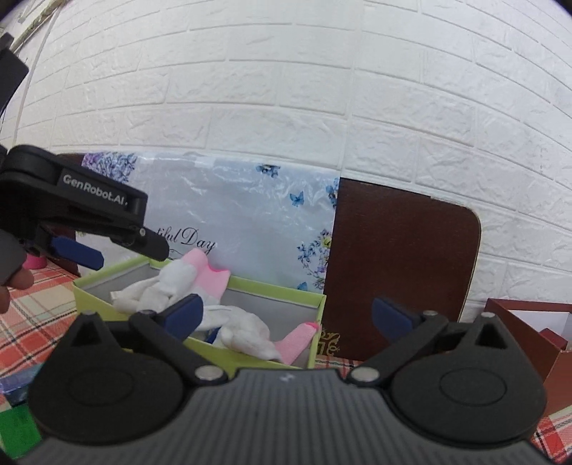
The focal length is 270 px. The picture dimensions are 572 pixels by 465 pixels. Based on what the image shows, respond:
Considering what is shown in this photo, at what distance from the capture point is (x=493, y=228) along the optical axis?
312 millimetres

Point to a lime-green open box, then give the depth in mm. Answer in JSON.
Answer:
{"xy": [272, 284], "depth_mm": 341}

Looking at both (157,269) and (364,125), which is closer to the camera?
(364,125)

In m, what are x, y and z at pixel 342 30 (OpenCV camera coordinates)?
(0.085, -0.309, 0.314)

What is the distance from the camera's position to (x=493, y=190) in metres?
0.305

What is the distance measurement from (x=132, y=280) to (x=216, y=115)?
274 mm

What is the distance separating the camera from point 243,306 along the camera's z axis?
13.81 inches

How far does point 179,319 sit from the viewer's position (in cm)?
10.5

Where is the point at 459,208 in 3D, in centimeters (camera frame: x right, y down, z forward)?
(23.1, -3.3, 30.1)

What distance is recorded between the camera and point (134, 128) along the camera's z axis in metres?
0.390

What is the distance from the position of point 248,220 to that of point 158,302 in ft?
0.546

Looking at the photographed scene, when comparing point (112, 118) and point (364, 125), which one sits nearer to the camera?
point (364, 125)

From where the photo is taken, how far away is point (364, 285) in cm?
33.1

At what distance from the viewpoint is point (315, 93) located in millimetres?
336

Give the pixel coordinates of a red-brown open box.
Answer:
[529,329]

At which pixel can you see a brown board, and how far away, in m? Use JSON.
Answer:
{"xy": [400, 265], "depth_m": 0.320}

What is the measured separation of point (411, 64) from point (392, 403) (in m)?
0.418

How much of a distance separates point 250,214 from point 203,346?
0.192m

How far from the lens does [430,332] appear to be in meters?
0.073
